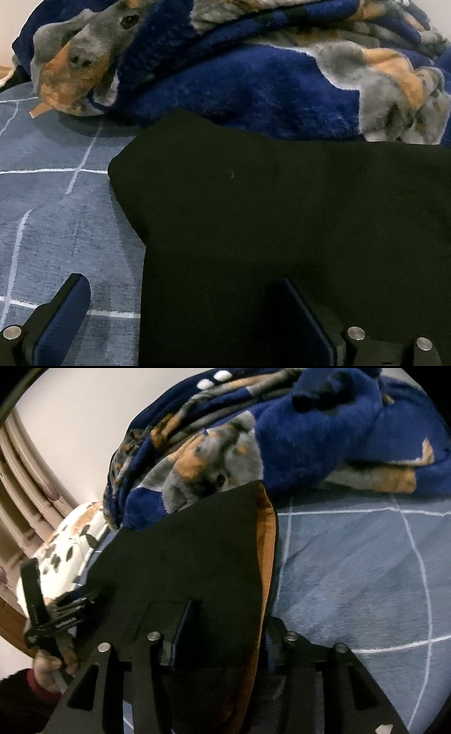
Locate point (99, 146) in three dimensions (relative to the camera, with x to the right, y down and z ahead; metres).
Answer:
(-0.103, -0.031, 0.203)

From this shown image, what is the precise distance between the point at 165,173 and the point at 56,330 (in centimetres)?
9.6

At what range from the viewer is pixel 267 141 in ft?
0.551

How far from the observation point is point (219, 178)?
14.2cm

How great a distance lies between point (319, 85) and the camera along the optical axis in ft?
0.615

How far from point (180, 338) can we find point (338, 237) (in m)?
0.095

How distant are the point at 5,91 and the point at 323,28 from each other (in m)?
0.384

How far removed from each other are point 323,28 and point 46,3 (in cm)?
27.0

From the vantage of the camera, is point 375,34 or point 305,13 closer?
point 305,13

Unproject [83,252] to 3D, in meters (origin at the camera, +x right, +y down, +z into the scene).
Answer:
(-0.076, 0.037, 0.127)

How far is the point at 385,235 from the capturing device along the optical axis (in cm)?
13.8

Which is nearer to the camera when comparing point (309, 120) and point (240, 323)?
point (240, 323)

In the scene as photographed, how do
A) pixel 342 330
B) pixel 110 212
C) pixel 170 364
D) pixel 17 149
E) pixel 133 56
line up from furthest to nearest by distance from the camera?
pixel 17 149 → pixel 133 56 → pixel 110 212 → pixel 170 364 → pixel 342 330

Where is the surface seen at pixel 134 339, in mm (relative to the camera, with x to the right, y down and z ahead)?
(-39, 71, 102)

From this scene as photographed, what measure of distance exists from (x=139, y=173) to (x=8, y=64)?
1.234 ft

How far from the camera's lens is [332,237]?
0.133 metres

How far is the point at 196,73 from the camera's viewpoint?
0.179m

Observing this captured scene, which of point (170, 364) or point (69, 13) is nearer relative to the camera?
point (170, 364)

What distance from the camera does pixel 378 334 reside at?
99mm

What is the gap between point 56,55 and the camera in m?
0.162

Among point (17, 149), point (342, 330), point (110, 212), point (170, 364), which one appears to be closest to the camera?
point (342, 330)

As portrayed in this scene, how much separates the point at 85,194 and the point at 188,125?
0.254ft

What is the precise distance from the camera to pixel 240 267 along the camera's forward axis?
11.6 centimetres
